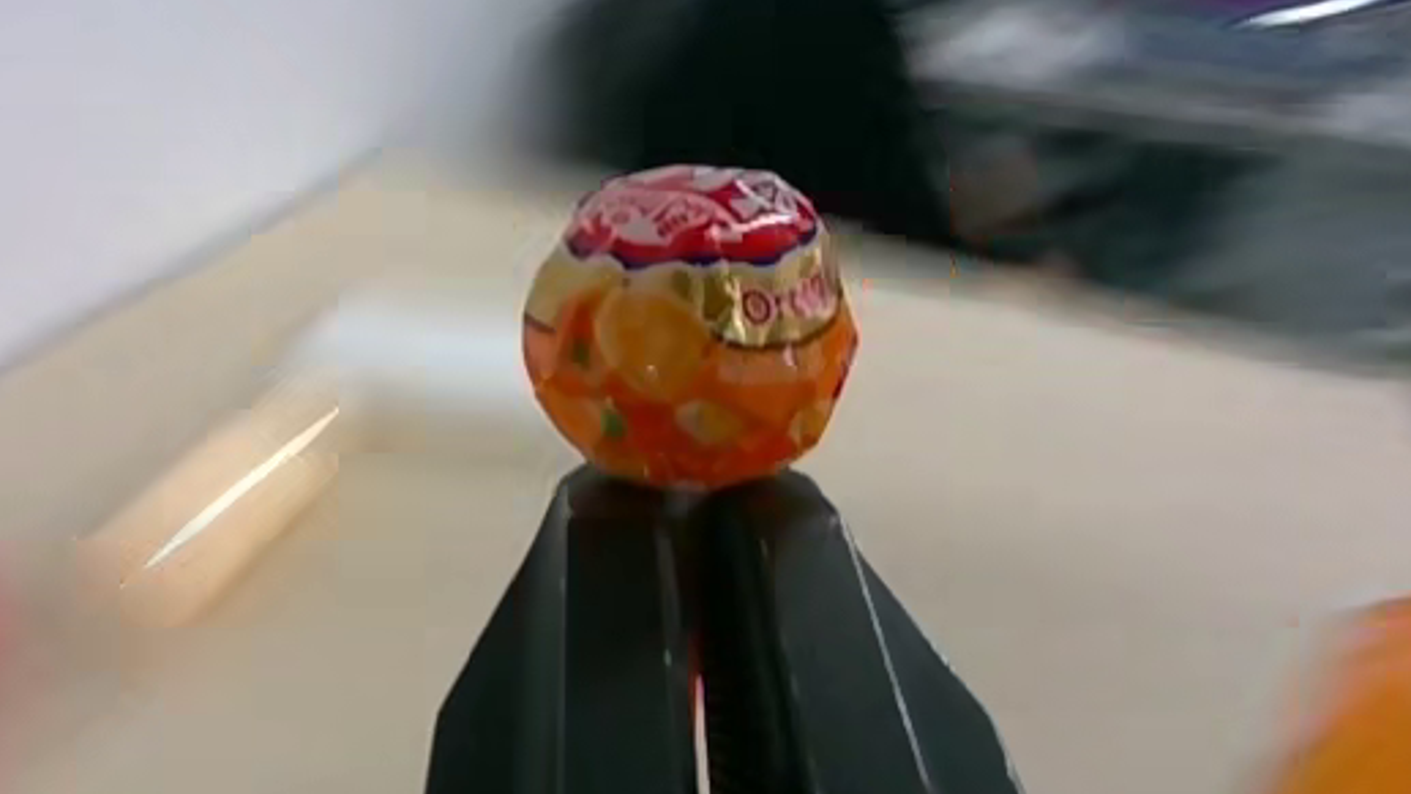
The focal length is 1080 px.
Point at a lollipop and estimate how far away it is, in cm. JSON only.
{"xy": [689, 328], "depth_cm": 8.0}
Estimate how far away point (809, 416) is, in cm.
8.4
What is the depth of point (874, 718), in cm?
6.4
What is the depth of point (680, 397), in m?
0.08
